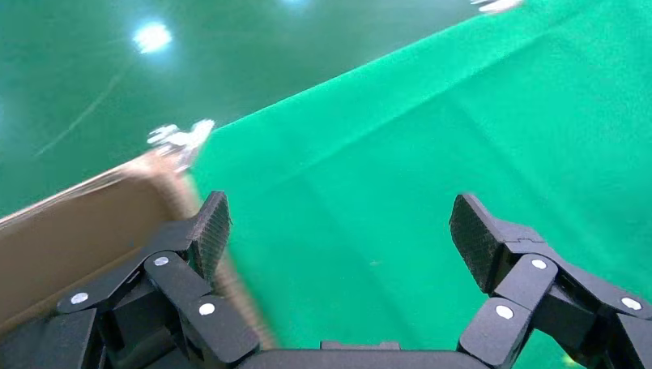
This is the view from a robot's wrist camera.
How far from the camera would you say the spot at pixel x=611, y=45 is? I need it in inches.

24.3 in.

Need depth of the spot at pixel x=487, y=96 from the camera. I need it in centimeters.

52.9 cm.

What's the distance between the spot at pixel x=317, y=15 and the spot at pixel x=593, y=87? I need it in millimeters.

463 mm.

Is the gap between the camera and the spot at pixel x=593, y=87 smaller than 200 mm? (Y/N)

N.

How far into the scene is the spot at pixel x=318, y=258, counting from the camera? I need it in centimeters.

41.0 cm.

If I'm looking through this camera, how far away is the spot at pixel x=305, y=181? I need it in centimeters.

43.4 cm.

